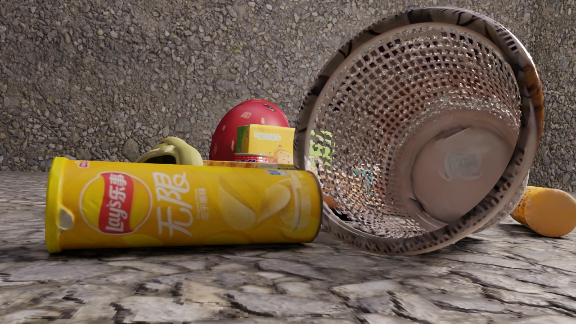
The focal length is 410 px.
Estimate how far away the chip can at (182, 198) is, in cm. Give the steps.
Edge pixels: (45, 204), (321, 204)
Actual size parallel to the image plane ~ 23.2 cm
Size in pixels = 321 - 45 = 276 px
Depth = focal length * actual size / size in pixels = 410 * 23.2 / 276 = 34.5 cm
